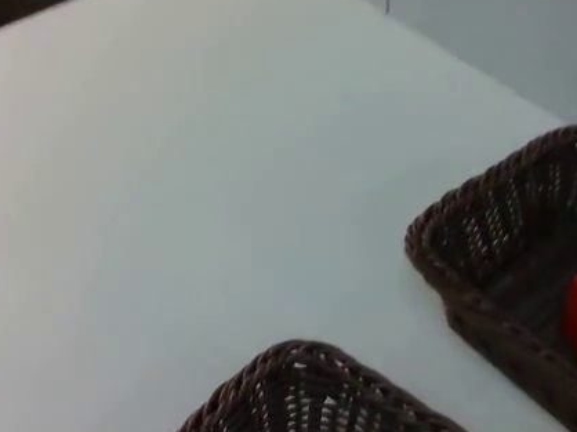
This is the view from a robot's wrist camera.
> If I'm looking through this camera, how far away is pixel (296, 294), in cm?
Roughly 58.0 cm.
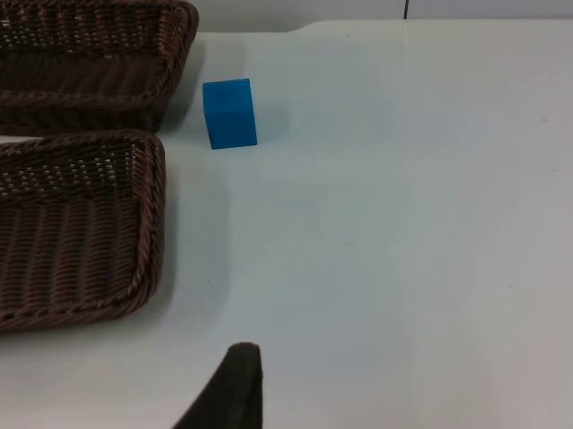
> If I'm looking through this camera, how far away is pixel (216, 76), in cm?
Roughly 66.3 cm.
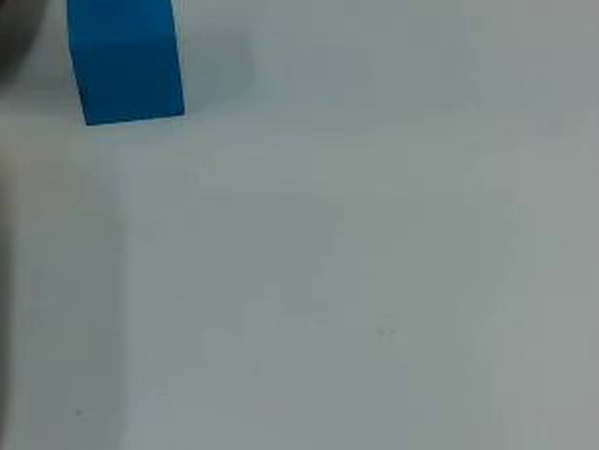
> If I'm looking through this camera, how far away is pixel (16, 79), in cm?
Roughly 60.0 cm.
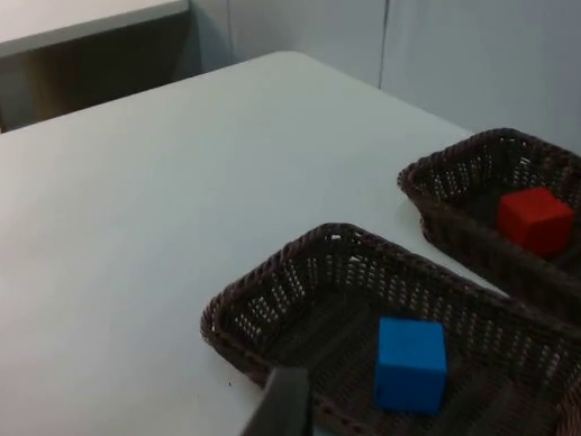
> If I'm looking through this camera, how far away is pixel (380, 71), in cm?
Roughly 102.3 cm.
